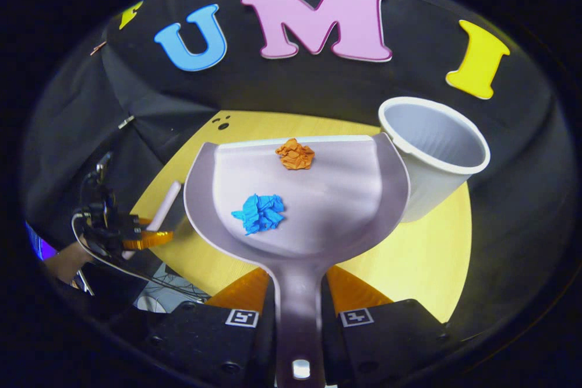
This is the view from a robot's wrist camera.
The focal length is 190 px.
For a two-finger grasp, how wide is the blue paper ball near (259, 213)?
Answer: Roughly 4.6 cm.
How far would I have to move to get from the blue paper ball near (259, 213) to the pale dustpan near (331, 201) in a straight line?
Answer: Roughly 6.5 cm.
